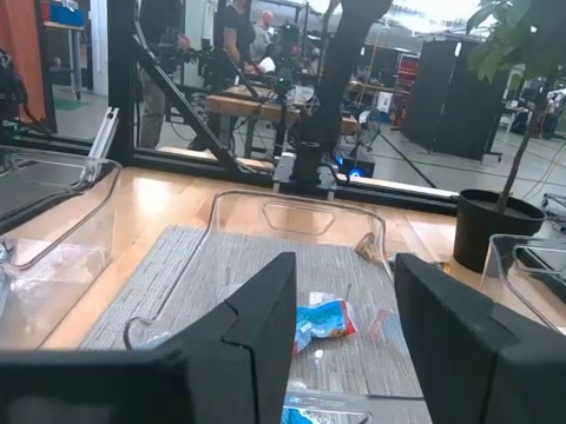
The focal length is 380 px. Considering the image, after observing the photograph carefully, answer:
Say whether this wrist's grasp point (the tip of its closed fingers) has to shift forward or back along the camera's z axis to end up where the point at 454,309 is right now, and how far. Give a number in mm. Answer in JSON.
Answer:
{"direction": "back", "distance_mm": 38}

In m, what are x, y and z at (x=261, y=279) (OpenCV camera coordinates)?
(-0.005, 0.015, 0.086)

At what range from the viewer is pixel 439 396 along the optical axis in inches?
3.03

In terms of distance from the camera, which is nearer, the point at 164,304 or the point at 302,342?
the point at 302,342

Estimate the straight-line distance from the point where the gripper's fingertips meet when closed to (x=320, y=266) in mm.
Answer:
387

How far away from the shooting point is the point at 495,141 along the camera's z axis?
4.454 metres

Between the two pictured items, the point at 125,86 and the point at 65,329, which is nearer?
the point at 65,329

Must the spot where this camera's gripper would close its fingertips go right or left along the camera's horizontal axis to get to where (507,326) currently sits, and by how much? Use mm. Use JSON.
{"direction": "right", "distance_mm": 19}

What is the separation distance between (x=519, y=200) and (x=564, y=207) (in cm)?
376.1

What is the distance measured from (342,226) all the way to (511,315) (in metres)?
0.563

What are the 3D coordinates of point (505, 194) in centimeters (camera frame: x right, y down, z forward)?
(32.7, -2.5, 53.3)

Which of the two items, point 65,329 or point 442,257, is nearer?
point 65,329

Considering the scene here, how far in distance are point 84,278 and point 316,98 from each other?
459 mm

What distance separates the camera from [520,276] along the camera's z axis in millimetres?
536

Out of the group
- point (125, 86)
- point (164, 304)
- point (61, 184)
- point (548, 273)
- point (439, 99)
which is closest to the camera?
point (164, 304)

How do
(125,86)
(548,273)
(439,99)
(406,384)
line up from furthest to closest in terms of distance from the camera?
1. (439,99)
2. (125,86)
3. (548,273)
4. (406,384)

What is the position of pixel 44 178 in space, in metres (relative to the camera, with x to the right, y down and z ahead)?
(-0.350, -0.050, 0.586)

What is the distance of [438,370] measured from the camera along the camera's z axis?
7.7 cm

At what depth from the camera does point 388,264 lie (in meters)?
0.515

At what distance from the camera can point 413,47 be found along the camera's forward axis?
394.4cm

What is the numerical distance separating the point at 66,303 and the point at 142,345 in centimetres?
9.3

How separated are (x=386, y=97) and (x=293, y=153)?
3716 mm

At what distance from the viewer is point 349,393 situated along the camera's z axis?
0.292m

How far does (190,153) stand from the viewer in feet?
2.678

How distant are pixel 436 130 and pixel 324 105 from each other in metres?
3.985

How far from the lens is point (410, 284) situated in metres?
0.090

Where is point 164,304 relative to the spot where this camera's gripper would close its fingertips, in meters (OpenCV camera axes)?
(-0.132, 0.070, 0.266)
